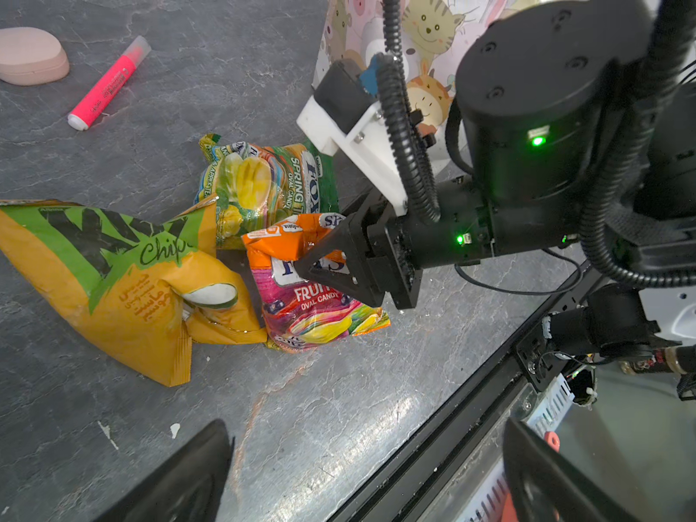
Which one is farther, camera-wise: the yellow-orange chips packet near [110, 279] or pixel [206, 424]? pixel [206, 424]
Would the orange-multicolour candy packet near [314, 312] be farther from the viewpoint than pixel [389, 213]? yes
Depth to pixel [449, 38], please. Roughly is fine. 27 cm
Pixel [72, 164] is it farther from camera than pixel [339, 292]? yes
